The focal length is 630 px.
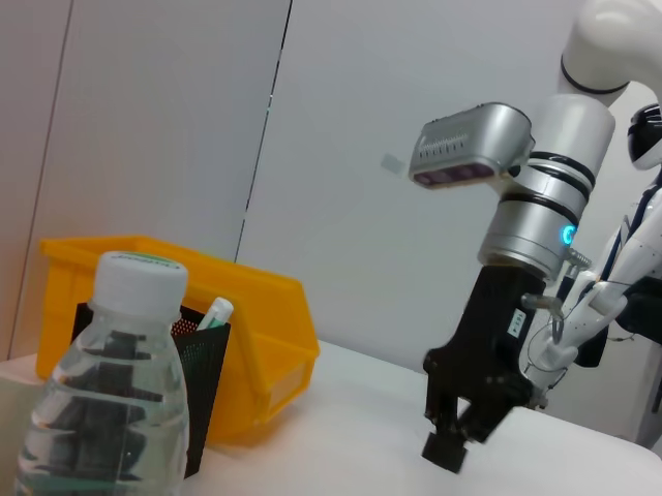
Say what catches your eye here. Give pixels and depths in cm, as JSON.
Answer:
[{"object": "pen holder", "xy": [201, 382], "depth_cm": 42.1}, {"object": "bottle", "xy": [102, 403], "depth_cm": 21.5}]

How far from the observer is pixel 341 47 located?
0.878m

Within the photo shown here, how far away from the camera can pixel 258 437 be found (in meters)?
0.536

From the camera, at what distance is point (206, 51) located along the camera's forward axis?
2.391 ft

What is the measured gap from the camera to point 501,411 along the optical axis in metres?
0.467

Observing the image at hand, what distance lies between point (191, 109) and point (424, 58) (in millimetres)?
324

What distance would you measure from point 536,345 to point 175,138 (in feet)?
5.464

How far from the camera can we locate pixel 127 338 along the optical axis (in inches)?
8.64

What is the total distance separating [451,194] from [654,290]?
1372 millimetres

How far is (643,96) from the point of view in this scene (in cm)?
239.5

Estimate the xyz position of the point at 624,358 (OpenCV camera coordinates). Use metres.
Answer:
(1.048, 0.376, 2.224)

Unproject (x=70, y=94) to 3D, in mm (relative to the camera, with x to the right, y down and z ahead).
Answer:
(-220, -136, 552)

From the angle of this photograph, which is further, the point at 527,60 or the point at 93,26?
the point at 527,60

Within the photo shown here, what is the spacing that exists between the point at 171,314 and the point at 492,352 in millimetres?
308

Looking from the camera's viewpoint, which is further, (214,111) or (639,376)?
(639,376)

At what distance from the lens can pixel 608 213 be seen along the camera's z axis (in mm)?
2372

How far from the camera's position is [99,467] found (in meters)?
0.210

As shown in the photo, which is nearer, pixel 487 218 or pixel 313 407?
pixel 313 407
